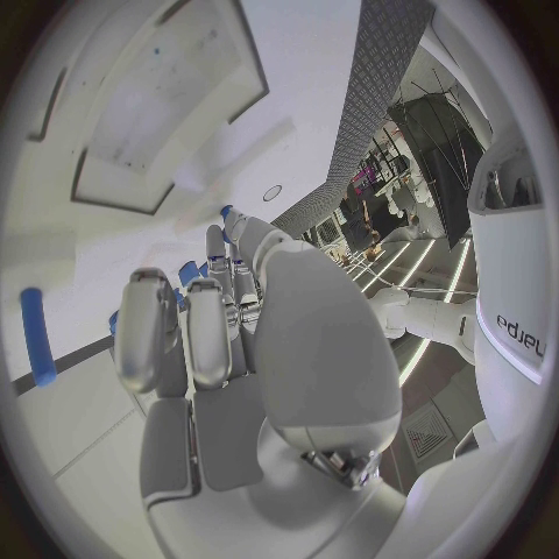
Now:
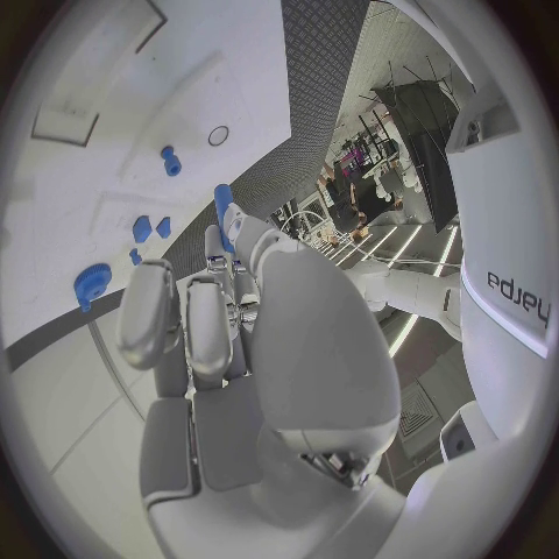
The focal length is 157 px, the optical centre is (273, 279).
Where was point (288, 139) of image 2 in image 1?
[323, 183]
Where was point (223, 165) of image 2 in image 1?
[267, 214]
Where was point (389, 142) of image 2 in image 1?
[400, 158]
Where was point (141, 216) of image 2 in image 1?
[189, 261]
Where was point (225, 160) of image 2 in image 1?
[270, 209]
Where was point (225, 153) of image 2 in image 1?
[273, 204]
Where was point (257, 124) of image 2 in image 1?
[304, 178]
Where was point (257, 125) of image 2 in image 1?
[303, 179]
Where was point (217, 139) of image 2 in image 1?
[270, 195]
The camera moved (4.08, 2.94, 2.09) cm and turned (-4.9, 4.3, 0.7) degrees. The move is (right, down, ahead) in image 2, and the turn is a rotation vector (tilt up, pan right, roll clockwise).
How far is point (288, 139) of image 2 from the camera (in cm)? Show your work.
In image 1: (323, 183)
Lens distortion: too large to triangulate
Depth by eye ≈ 21.3 cm
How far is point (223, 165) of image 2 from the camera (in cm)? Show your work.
In image 1: (267, 214)
Lens distortion: too large to triangulate
Depth by eye ≈ 17.6 cm
